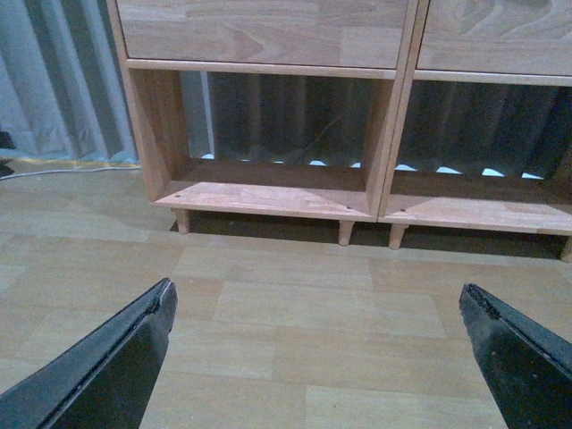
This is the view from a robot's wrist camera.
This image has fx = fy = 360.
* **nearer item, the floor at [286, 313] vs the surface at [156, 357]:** surface at [156, 357]
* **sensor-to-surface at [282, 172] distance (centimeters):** 111.6
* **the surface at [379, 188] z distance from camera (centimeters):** 88.1
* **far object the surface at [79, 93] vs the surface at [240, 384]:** surface at [79, 93]
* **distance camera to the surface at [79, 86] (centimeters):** 116.8
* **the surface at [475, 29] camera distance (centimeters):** 65.0
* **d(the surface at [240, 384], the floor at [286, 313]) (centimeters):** 18.7
